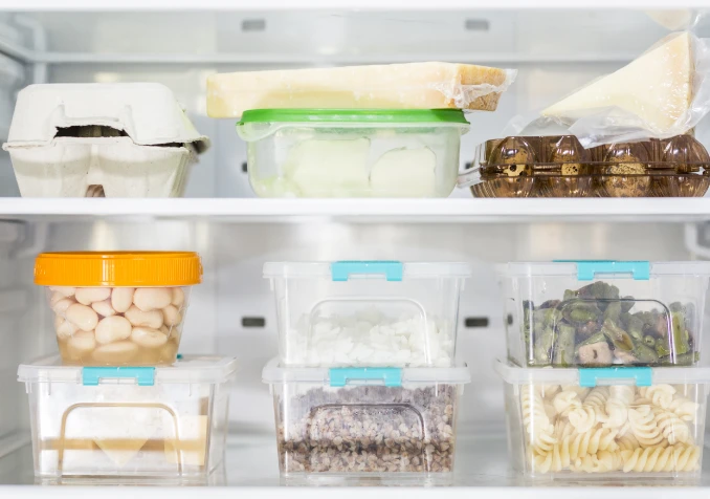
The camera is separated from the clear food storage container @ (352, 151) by 29 in.
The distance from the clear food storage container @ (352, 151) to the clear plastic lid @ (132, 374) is 7 in.
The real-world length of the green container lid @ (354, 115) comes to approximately 5 in.
